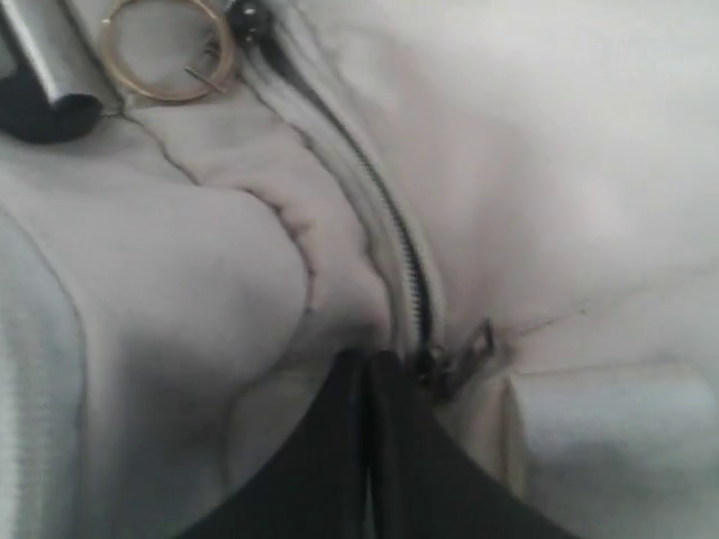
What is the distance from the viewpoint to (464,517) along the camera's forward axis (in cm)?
6.2

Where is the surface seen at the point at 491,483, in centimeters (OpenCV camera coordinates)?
(1.7, 3.0, 7.1)

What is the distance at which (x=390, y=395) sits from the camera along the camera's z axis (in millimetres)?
94

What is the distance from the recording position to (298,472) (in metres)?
0.073

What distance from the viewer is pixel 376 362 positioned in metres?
0.108

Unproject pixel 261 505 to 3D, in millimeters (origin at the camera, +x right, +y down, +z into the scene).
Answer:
(-11, 30, 65)

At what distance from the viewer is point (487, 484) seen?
7.0cm

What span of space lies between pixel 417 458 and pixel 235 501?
25 millimetres

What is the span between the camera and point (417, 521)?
0.201ft

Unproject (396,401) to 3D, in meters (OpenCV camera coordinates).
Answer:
(0.006, 0.026, 0.092)

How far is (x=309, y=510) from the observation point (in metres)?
0.064

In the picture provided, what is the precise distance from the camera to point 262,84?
14.9 centimetres

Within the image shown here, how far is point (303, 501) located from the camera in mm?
66
